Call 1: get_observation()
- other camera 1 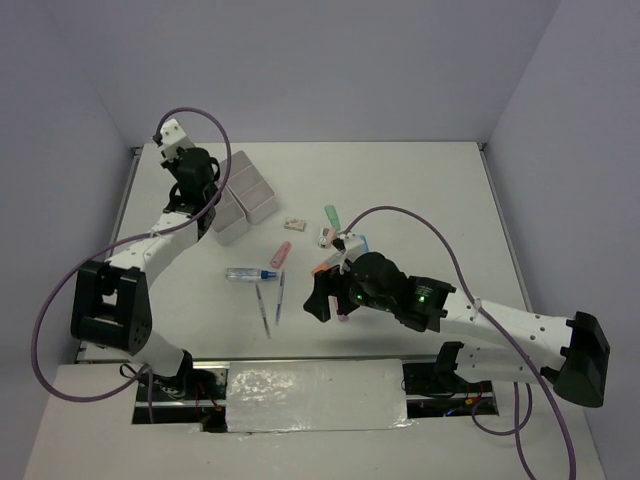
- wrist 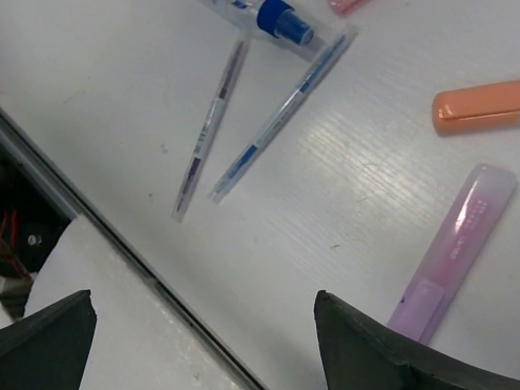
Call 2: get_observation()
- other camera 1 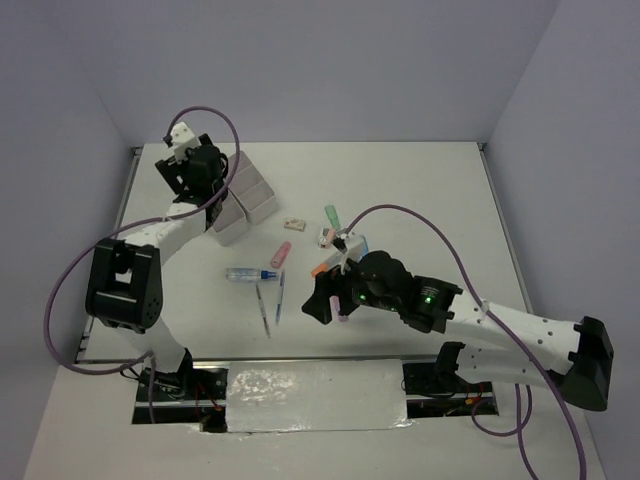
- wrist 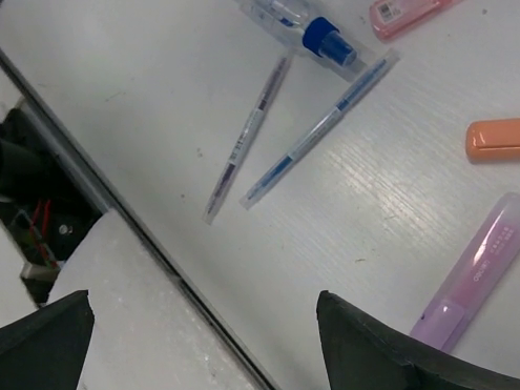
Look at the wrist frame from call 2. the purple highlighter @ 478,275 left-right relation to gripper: right
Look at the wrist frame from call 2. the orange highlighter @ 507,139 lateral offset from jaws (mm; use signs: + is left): -173
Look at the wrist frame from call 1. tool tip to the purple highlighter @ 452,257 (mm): 164
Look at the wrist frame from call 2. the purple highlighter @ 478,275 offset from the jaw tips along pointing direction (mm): 64
